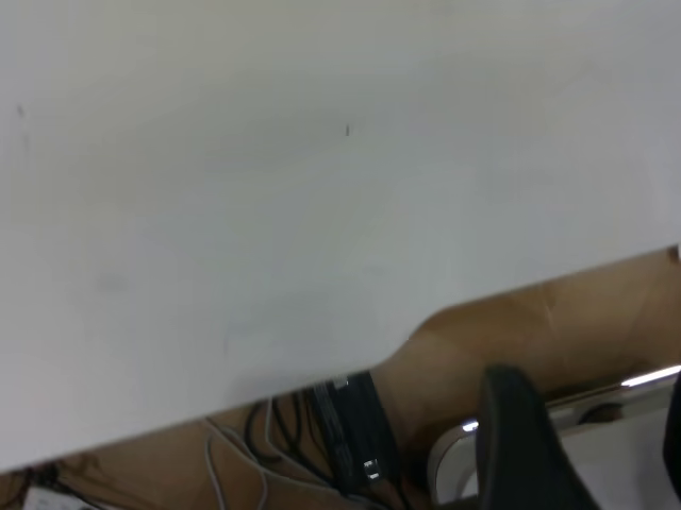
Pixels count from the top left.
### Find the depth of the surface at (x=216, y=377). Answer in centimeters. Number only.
41.0

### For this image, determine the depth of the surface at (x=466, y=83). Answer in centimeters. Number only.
44.1

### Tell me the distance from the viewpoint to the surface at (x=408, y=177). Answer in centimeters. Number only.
43.0

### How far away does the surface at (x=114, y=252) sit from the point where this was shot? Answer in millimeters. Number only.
419

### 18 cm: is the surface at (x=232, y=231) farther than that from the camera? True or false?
true

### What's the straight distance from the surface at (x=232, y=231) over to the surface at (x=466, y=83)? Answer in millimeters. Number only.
185

